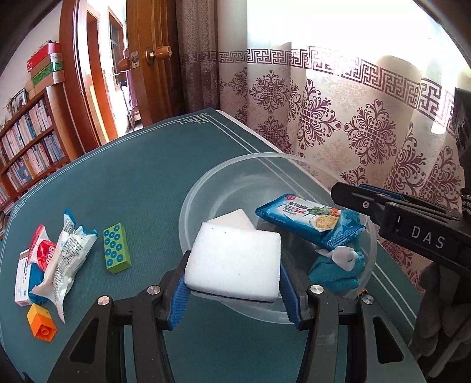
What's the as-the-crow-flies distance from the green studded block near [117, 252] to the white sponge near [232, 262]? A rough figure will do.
0.16 metres

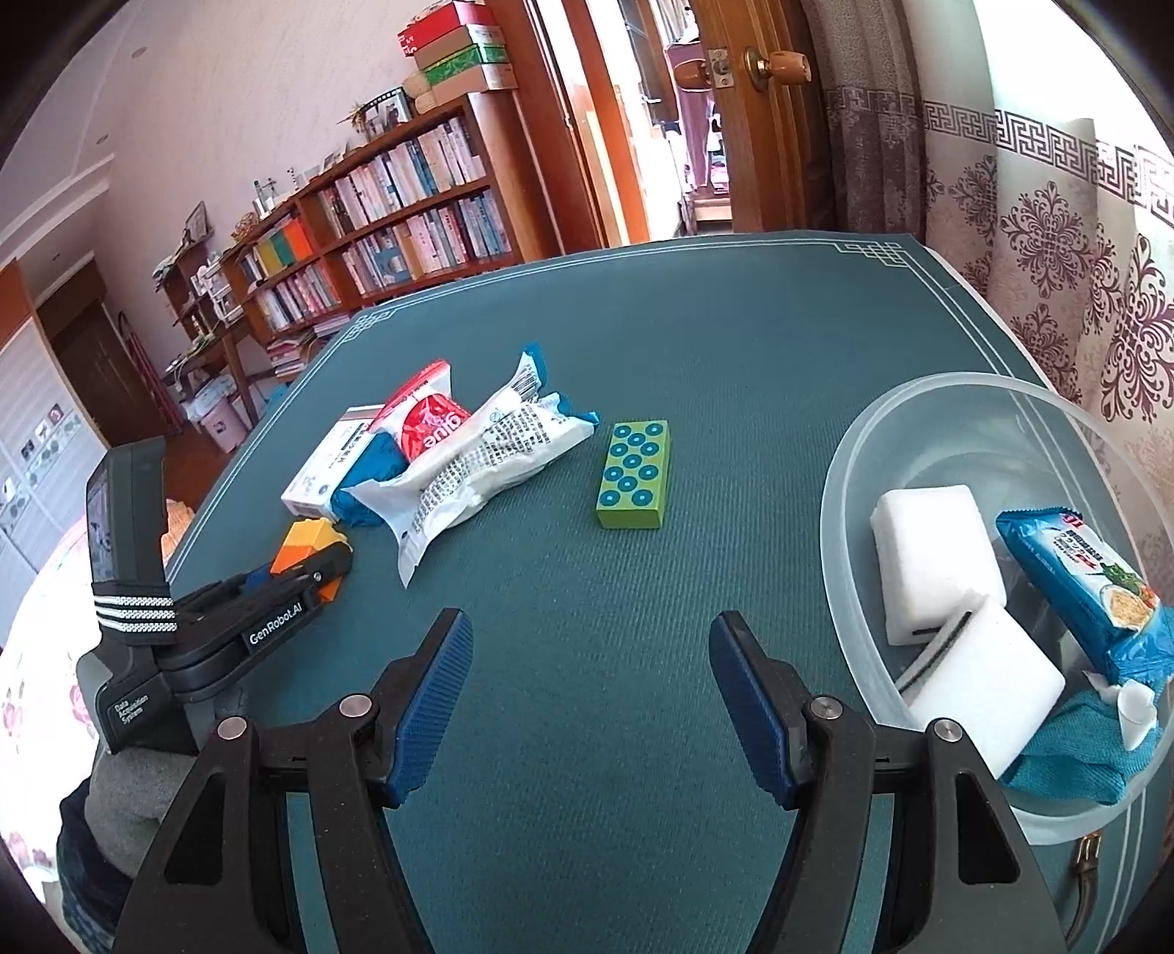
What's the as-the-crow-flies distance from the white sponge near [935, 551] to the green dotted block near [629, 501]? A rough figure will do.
0.13 metres

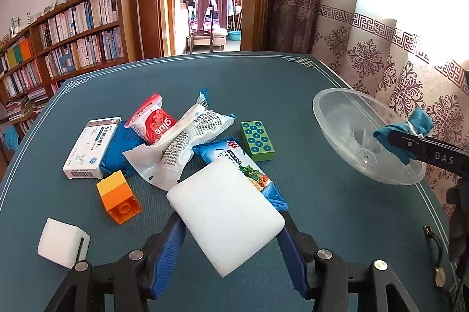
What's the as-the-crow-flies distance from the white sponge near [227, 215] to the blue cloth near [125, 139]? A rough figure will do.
0.19 metres

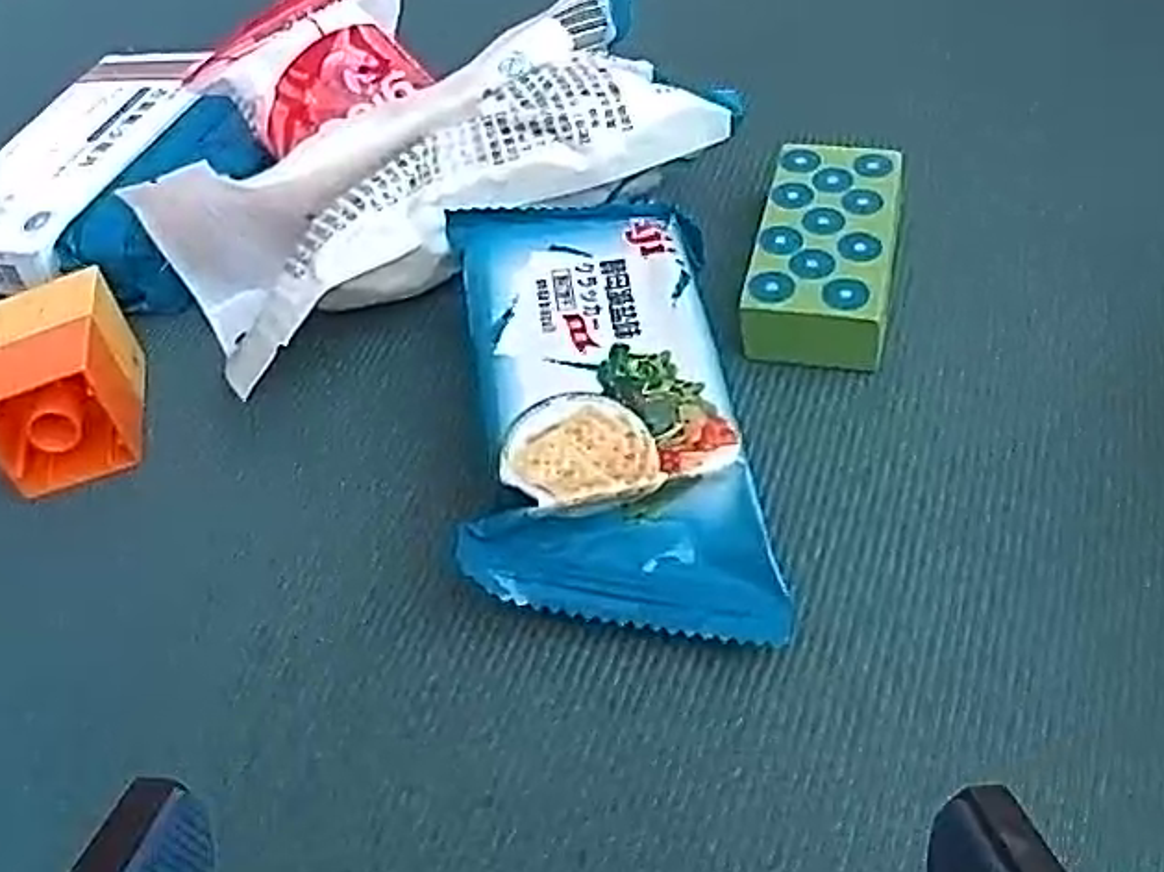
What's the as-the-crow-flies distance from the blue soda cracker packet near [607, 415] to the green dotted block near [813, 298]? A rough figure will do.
0.05 metres

